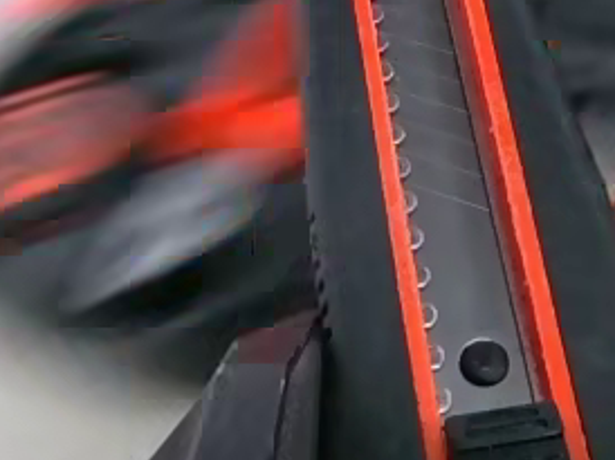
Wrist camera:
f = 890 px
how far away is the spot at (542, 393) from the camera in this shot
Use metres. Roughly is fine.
About 0.08 m
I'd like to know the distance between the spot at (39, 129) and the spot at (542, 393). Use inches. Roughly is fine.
About 8 in
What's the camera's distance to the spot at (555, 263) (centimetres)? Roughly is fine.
About 9 cm
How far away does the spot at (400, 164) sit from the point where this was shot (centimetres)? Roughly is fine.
About 10 cm
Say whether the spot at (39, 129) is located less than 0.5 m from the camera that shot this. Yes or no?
Yes
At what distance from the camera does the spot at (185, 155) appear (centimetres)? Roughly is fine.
About 24 cm
